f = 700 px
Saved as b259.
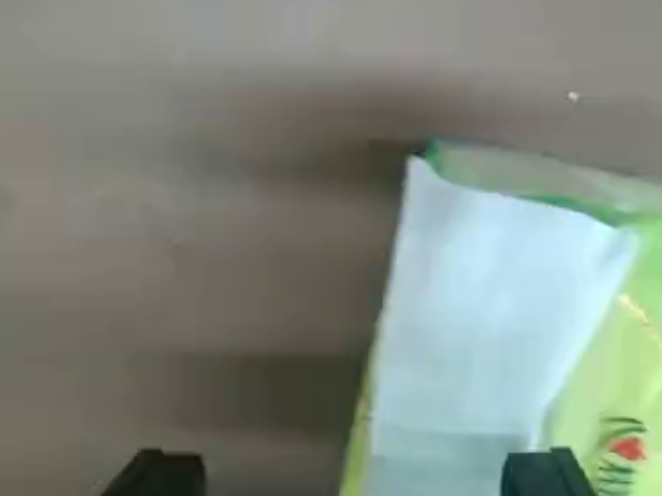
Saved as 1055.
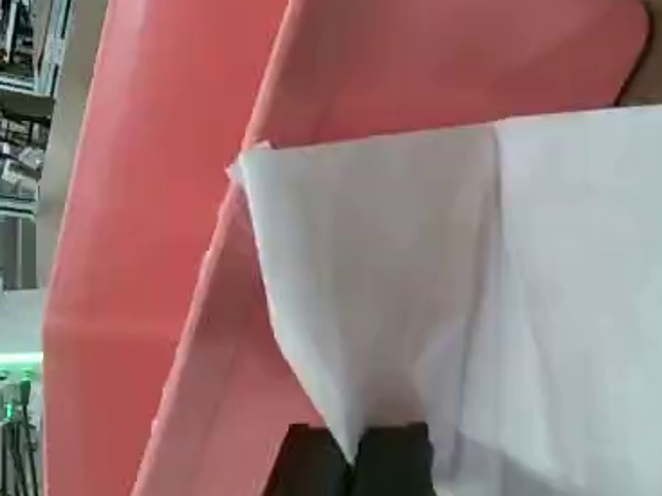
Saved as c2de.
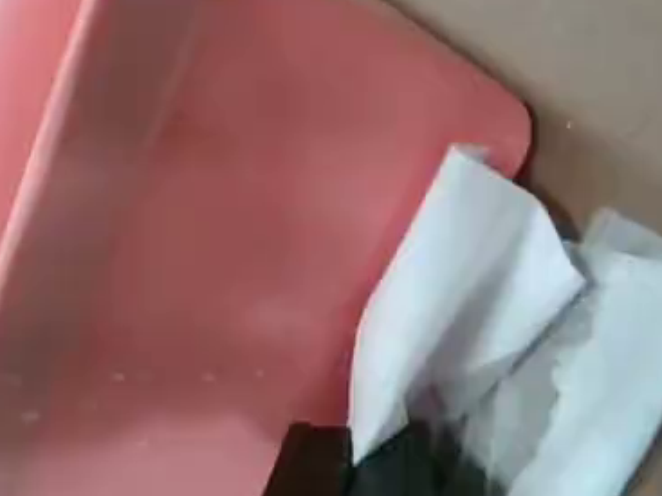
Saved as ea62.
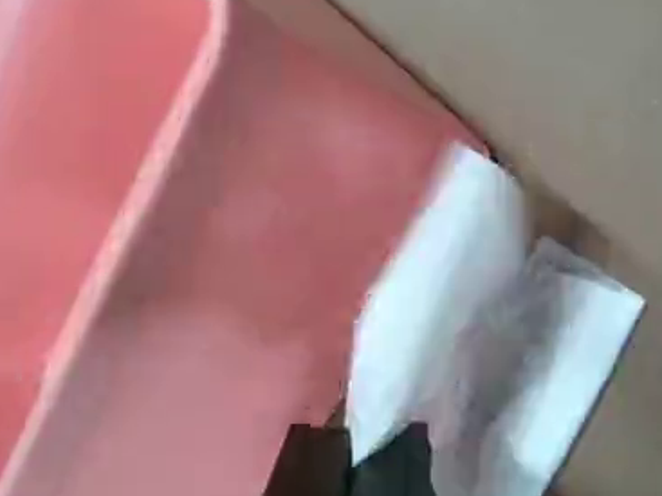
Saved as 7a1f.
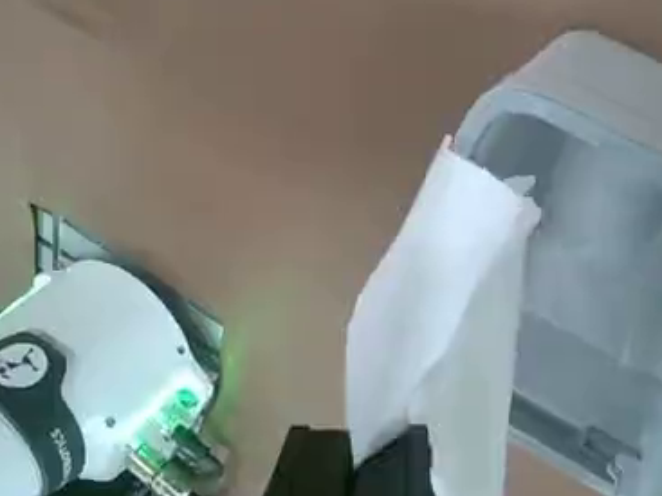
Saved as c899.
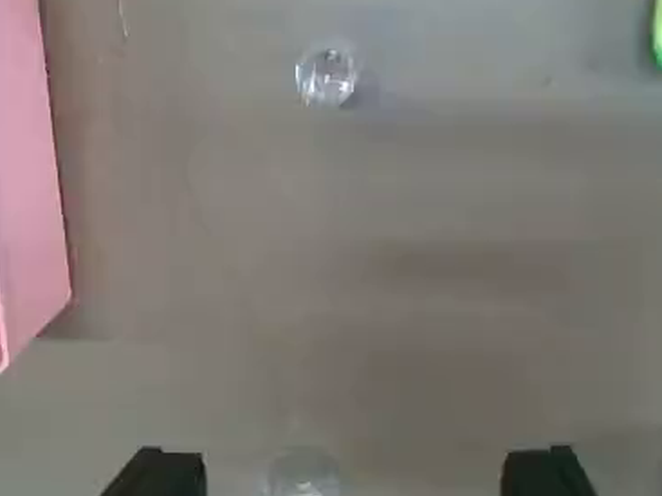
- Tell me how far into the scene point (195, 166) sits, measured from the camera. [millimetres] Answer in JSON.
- {"result_mm": 540}
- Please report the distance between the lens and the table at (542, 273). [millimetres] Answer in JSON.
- {"result_mm": 515}
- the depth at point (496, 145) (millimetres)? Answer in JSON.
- {"result_mm": 493}
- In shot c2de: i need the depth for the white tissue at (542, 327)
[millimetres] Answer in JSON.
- {"result_mm": 144}
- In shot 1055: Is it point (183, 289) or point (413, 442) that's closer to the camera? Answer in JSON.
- {"result": "point (413, 442)"}
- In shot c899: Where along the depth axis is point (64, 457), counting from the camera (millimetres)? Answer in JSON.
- {"result_mm": 646}
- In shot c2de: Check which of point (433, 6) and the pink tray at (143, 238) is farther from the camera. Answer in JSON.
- {"result": "point (433, 6)"}
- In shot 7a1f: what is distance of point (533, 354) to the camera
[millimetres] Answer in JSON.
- {"result_mm": 344}
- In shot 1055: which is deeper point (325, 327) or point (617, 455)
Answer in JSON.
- {"result": "point (617, 455)"}
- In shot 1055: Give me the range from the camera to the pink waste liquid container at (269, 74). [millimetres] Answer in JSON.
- {"result_mm": 143}
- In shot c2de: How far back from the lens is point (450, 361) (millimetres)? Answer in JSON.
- {"result_mm": 149}
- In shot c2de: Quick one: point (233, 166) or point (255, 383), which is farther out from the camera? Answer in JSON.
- {"result": "point (255, 383)"}
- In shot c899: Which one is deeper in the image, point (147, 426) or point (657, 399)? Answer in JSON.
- {"result": "point (147, 426)"}
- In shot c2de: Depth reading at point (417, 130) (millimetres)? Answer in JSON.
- {"result_mm": 140}
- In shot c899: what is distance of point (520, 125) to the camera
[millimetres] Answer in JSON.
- {"result_mm": 486}
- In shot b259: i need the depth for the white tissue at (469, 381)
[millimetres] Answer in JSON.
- {"result_mm": 162}
